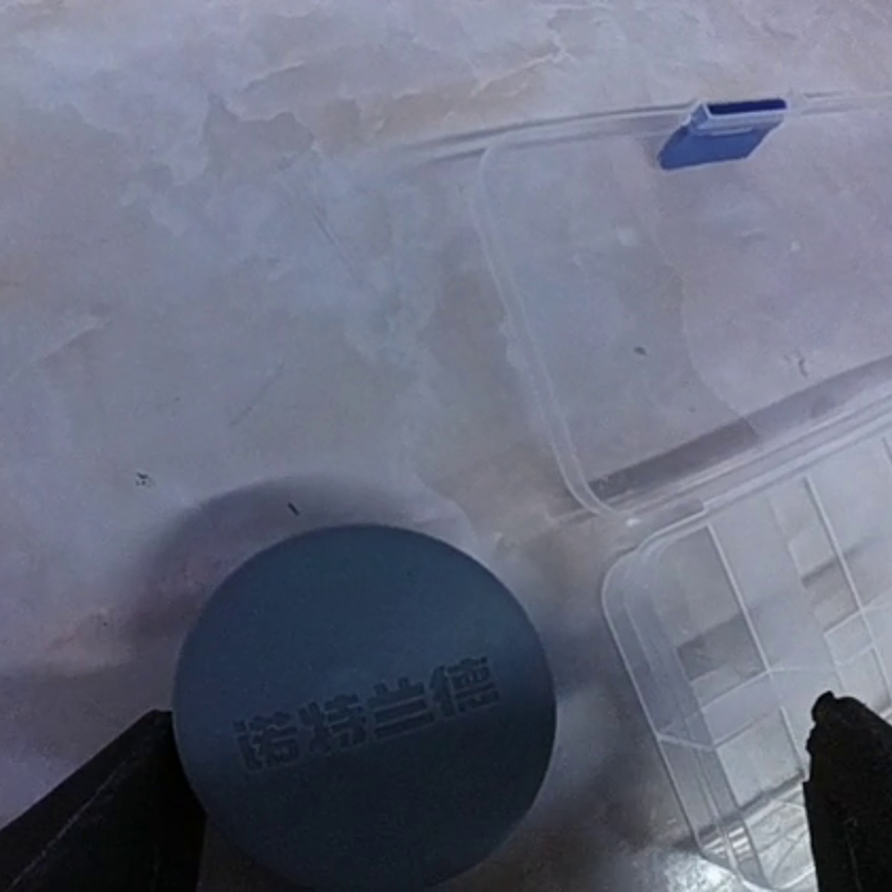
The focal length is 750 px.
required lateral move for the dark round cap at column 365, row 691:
Left.
